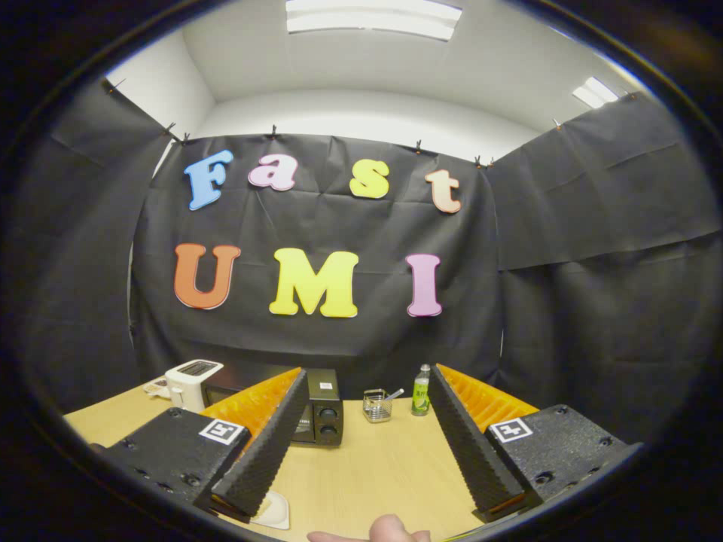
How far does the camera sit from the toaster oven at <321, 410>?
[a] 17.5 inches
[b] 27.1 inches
a
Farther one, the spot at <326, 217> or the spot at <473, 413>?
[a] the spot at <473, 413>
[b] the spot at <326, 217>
b
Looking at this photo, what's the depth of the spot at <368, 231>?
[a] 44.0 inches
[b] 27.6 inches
a
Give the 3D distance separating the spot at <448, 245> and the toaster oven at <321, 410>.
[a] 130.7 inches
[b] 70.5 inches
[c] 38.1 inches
c
